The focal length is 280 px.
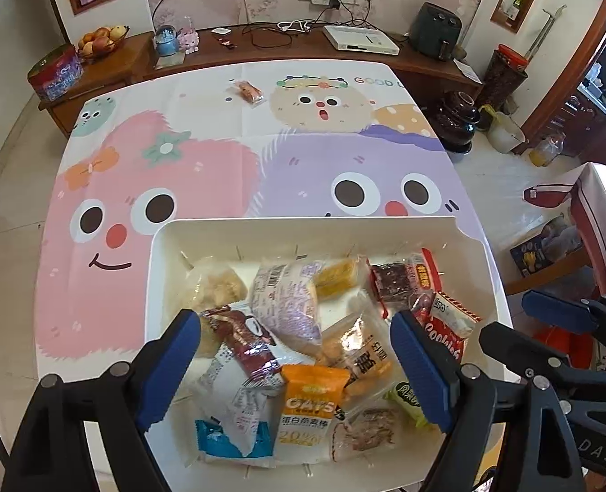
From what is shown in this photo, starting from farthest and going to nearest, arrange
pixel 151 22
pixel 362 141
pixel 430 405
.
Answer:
pixel 151 22 > pixel 362 141 > pixel 430 405

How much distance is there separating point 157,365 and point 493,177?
5.802 feet

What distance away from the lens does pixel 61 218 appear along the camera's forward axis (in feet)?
0.955

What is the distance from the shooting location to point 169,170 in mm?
335

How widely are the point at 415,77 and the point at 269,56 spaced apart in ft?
2.360

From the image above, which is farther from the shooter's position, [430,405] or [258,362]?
[258,362]

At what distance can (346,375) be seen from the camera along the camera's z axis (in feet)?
0.662

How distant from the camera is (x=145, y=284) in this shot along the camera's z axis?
27.7 cm

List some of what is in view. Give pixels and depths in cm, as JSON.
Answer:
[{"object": "white tray", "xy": [294, 223], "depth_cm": 23.4}]

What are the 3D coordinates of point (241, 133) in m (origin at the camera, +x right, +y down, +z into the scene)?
(-0.088, -0.163, 0.369)

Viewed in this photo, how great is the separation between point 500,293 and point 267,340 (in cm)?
32.3

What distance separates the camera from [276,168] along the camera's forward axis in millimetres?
350

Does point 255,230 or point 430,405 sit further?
point 255,230

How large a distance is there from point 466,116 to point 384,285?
126.4 cm

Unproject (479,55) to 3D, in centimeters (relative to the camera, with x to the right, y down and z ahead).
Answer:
(114.6, -120.1, 117.0)

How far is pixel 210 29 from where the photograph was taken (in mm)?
1024

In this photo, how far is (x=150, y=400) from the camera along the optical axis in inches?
2.60

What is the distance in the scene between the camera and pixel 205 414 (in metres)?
0.225
